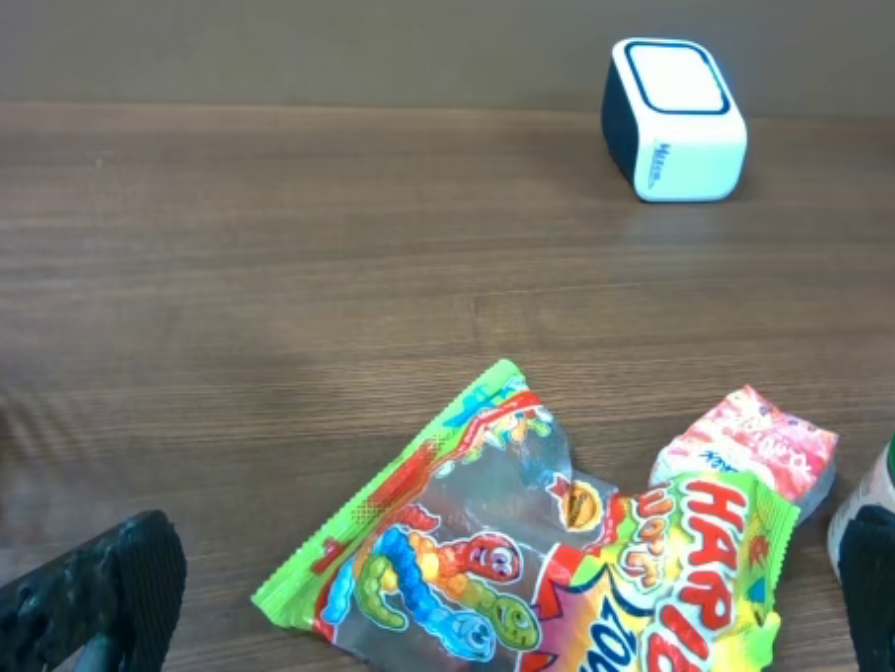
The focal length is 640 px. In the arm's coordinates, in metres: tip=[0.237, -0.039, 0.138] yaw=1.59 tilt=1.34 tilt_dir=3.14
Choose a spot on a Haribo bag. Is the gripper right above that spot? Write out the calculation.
Haribo bag: at (488, 564)
Where the gripper would land: below the image
Gap right in the image ≈ 0.002 m
Gap up in the image ≈ 0.055 m
Image right, in the arm's axes = (cos(yaw), sin(yaw)) = (cos(1.59), sin(1.59)) = (-0.019, 1.000)
Image up, in the arm's axes = (-sin(yaw), cos(yaw)) = (-1.000, -0.019)
Move = gap right * image right + gap up * image up = 0.002 * (-0.019, 1.000) + 0.055 * (-1.000, -0.019) = (-0.055, 0.001) m
Goal = tip + move = (0.237, -0.039) + (-0.055, 0.001) = (0.182, -0.038) m
Length of the move = sqrt((-0.055)^2 + 0.001^2) = 0.055 m
Lined up (within 0.02 m)? 0.055 >= 0.02, so no
